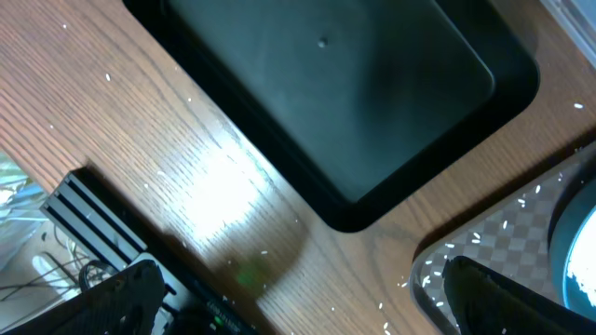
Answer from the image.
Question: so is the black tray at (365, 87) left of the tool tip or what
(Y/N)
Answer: N

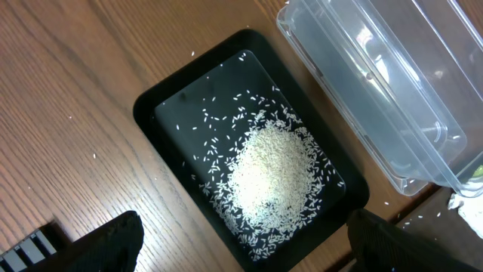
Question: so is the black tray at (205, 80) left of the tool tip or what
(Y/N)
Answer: Y

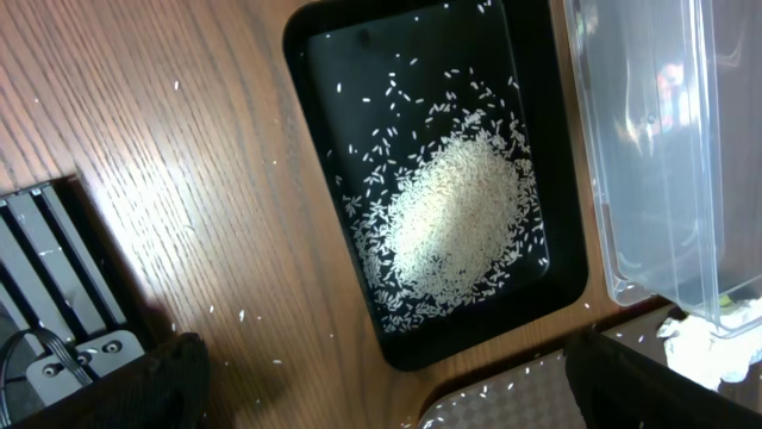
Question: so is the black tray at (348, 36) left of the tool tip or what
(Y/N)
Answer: Y

